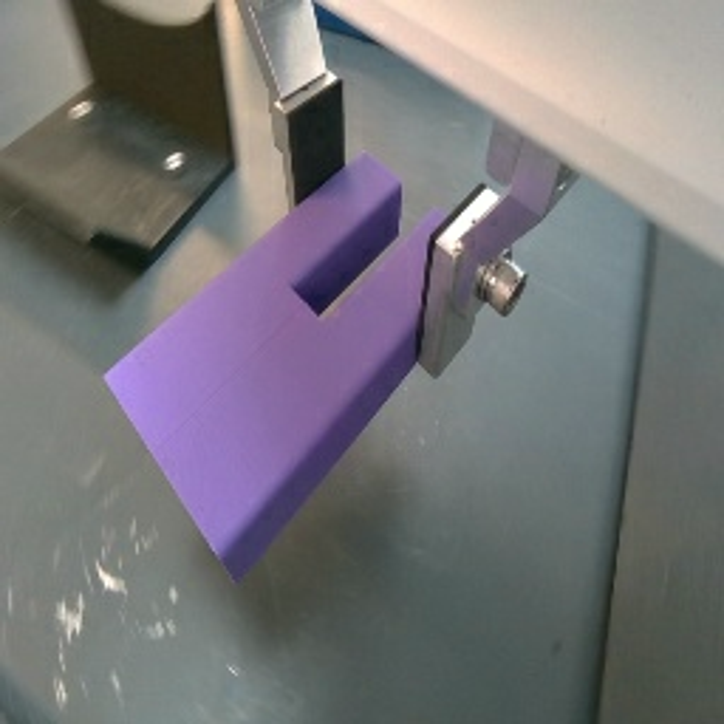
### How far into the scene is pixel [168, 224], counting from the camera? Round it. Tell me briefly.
25 centimeters or so.

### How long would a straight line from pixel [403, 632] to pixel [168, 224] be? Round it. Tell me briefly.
Estimated: 20 centimeters.

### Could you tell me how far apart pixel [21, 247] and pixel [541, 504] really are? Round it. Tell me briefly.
Close to 29 centimeters.

